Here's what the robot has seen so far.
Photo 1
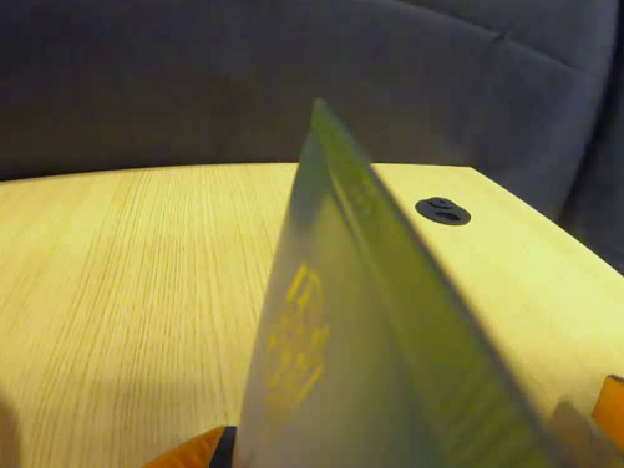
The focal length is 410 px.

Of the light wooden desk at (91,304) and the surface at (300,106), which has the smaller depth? light wooden desk at (91,304)
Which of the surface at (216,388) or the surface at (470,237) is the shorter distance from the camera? surface at (216,388)
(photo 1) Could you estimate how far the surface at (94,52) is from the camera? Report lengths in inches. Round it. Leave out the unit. 11
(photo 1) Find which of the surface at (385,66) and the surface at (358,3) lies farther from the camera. surface at (385,66)
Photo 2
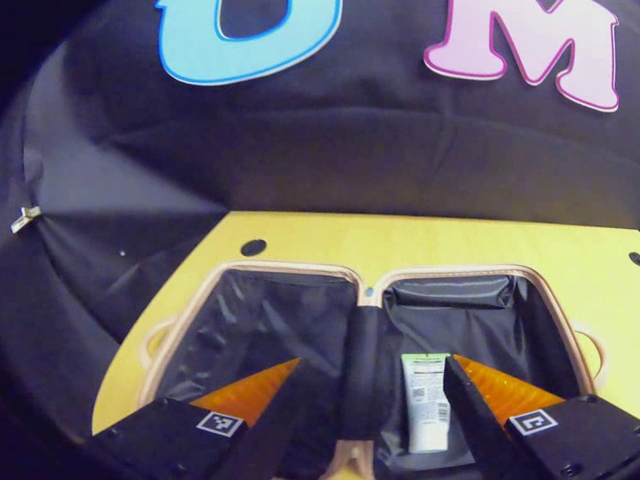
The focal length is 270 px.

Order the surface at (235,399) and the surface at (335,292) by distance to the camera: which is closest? surface at (235,399)
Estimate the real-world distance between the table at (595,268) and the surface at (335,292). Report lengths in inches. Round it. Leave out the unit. 20
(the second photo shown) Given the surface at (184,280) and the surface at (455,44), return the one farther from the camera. surface at (184,280)
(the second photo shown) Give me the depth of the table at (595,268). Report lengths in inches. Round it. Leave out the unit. 12
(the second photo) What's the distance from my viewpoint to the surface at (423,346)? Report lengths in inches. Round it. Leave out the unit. 11
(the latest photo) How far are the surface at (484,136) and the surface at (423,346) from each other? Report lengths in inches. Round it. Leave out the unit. 14
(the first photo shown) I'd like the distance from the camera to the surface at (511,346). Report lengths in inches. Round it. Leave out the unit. 9
